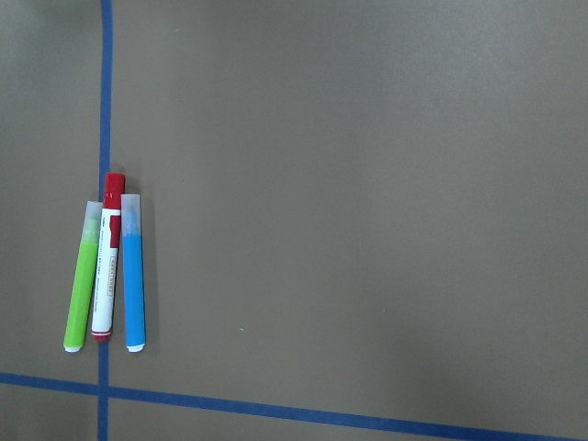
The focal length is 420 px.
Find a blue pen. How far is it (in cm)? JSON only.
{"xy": [130, 201], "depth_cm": 35.7}
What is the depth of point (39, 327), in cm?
38.7
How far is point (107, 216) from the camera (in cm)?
35.8
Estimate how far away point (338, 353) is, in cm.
33.5
